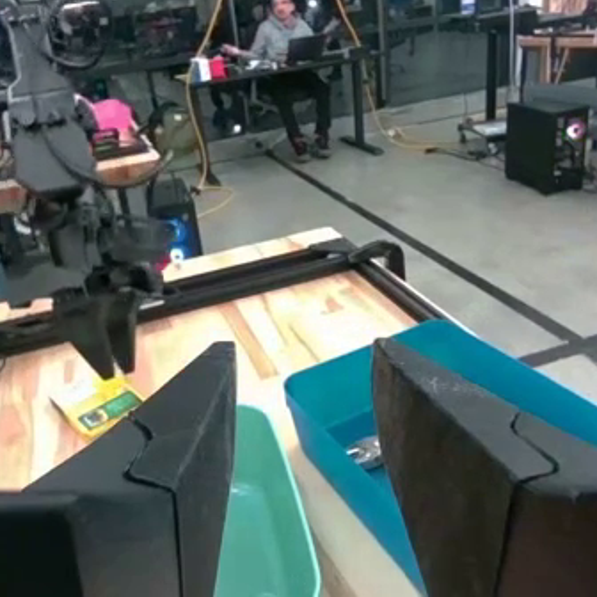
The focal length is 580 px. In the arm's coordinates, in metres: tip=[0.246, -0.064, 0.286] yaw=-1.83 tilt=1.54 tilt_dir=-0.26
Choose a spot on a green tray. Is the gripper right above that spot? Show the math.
Green tray: at (269, 562)
Going straight down, the gripper lands: below the image
Error right in the image ≈ -0.048 m
Error up in the image ≈ 0.213 m
Image right, in the arm's axes = (cos(yaw), sin(yaw)) = (cos(-1.83), sin(-1.83)) = (-0.256, -0.967)
Image up, in the arm's axes = (-sin(yaw), cos(yaw)) = (0.967, -0.256)
Move = error right × image right + error up × image up = -0.048 × (-0.256, -0.967) + 0.213 × (0.967, -0.256) = (0.218, -0.008) m
Goal = tip + move = (0.246, -0.064) + (0.218, -0.008) = (0.464, -0.072) m
Distance to move = √(0.218² + (-0.008)²) = 0.218 m
Lined up (within 0.02 m)? 0.218 ≥ 0.02, so no
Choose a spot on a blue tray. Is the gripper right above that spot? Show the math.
Blue tray: at (327, 390)
Going straight down, the gripper lands: below the image
Error right in the image ≈ 0.014 m
Error up in the image ≈ 0.358 m
Image right, in the arm's axes = (cos(yaw), sin(yaw)) = (cos(-1.83), sin(-1.83)) = (-0.256, -0.967)
Image up, in the arm's axes = (-sin(yaw), cos(yaw)) = (0.967, -0.256)
Move = error right × image right + error up × image up = 0.014 × (-0.256, -0.967) + 0.358 × (0.967, -0.256) = (0.343, -0.105) m
Goal = tip + move = (0.246, -0.064) + (0.343, -0.105) = (0.589, -0.169) m
Distance to move = √(0.343² + (-0.105)²) = 0.359 m
Lined up (within 0.02 m)? 0.359 ≥ 0.02, so no
